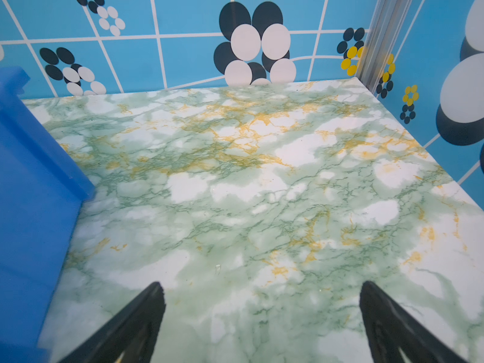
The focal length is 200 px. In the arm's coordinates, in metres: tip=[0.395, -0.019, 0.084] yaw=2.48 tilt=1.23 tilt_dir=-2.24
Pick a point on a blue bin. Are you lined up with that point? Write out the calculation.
Blue bin: pixel (22, 188)
Spot straight below the gripper: (251, 323)
Error right in the image ~ -0.163 m
Error up in the image ~ 0.067 m
Image right, in the arm's axes = (cos(yaw), sin(yaw)) = (cos(2.48), sin(2.48)) = (-0.789, 0.614)
Image up, in the arm's axes = (-sin(yaw), cos(yaw)) = (-0.614, -0.789)
Move = error right * image right + error up * image up = -0.163 * (-0.789, 0.614) + 0.067 * (-0.614, -0.789) = (0.087, -0.153) m
Target = tip + move = (0.395, -0.019) + (0.087, -0.153) = (0.482, -0.172) m
Distance to move = sqrt(0.087**2 + (-0.153)**2) = 0.176 m
Lined up (within 0.02 m)? 0.176 >= 0.02, so no
